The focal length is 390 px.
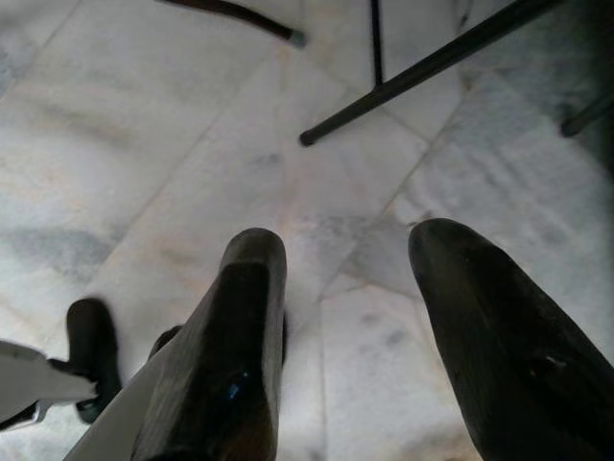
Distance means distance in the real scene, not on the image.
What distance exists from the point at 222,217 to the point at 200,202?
0.044 metres

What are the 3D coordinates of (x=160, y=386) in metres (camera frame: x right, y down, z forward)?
(-0.024, 0.026, 0.062)

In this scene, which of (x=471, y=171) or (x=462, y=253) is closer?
(x=462, y=253)

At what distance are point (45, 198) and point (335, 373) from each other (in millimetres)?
560

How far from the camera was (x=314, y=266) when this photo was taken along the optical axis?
2.061 feet

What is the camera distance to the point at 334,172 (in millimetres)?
636

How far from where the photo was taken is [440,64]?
0.394 metres

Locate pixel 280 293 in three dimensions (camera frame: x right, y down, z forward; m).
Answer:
(-0.006, 0.014, 0.081)

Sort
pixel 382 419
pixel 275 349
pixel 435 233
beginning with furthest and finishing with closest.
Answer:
pixel 382 419 > pixel 435 233 > pixel 275 349

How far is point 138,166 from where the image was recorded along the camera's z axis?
0.643m

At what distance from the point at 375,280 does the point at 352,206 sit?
4.92 inches

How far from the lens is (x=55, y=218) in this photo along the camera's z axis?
2.106ft

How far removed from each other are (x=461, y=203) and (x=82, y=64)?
682mm

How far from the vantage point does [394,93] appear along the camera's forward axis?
1.504 feet

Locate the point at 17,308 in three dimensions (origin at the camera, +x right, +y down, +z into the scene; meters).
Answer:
(-0.477, 0.134, 0.634)

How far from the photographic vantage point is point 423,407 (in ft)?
1.984

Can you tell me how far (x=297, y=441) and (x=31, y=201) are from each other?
59.2 centimetres

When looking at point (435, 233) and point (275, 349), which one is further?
point (435, 233)

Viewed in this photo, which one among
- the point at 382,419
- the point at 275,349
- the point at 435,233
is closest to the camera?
the point at 275,349

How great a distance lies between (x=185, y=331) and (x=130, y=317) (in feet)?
2.073

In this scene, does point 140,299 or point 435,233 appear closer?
point 435,233

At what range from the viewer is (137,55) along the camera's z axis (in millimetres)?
656

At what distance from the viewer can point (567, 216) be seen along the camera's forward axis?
0.627m
